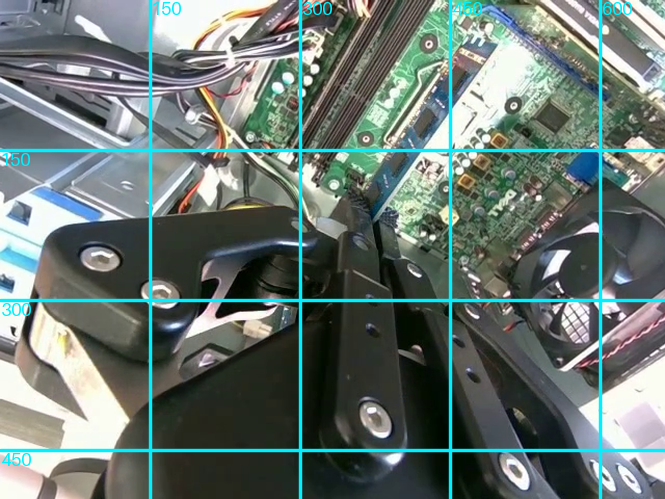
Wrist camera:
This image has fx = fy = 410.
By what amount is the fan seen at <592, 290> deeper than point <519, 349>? 12 cm
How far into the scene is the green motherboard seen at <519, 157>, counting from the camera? 31 cm
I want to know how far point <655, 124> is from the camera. 25 cm
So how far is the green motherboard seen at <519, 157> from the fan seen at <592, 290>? 12 cm
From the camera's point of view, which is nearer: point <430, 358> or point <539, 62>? point <430, 358>
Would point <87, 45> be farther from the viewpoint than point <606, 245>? no
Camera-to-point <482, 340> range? 11 cm
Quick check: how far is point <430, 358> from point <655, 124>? 26 cm
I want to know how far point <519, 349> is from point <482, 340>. 1 cm
